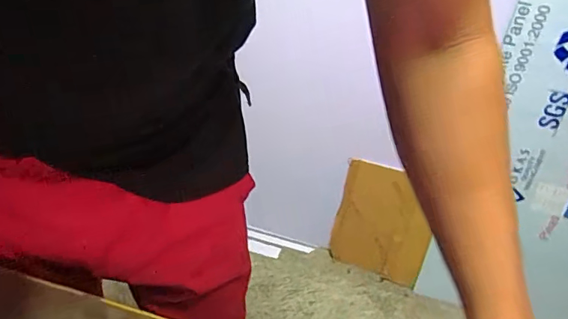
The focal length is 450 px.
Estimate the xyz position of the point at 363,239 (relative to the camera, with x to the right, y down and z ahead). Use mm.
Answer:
(243, 246, 1385)

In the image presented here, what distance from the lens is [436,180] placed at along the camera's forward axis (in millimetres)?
352

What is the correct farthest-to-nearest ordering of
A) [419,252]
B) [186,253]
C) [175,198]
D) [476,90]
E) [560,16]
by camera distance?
1. [419,252]
2. [560,16]
3. [186,253]
4. [175,198]
5. [476,90]

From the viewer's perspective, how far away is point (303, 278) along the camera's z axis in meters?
1.368

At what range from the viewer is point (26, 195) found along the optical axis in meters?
0.473

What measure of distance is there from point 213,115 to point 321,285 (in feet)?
3.245

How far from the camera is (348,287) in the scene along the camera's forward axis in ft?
4.478

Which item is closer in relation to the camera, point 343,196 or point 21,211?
point 21,211

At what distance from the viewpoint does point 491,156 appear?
0.326 meters

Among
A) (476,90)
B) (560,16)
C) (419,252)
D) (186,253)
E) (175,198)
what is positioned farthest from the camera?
(419,252)

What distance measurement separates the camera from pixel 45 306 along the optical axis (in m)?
0.460

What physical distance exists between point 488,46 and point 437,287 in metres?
1.136

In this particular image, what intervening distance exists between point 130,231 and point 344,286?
0.977m

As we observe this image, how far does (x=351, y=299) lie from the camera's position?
4.391 feet

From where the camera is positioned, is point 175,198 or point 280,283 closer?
point 175,198

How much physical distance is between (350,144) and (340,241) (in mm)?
337

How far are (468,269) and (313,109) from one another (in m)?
0.776

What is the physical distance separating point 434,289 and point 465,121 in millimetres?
1117

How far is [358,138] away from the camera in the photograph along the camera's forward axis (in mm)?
1253

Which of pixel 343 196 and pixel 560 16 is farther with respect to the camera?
pixel 343 196

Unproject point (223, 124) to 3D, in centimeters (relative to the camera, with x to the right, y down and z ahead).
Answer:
(-6.7, -3.9, 50.3)

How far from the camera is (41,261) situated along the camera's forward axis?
504 millimetres

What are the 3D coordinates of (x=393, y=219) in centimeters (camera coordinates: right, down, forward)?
(32.5, 17.6, 133.1)
